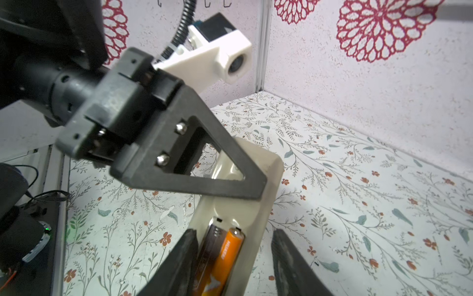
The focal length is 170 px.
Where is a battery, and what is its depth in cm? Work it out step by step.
Position in the image: (234, 238)
Edges: (215, 260), (232, 267)
Size in pixels = sqrt((232 - 215)^2 + (267 - 260)^2) = 18 px
True size: about 1.0 cm
Depth = focal length * true size / size in pixels = 170 * 1.0 / 18 = 9.4 cm
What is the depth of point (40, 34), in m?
0.101
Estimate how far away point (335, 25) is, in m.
0.509
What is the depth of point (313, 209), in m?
0.312
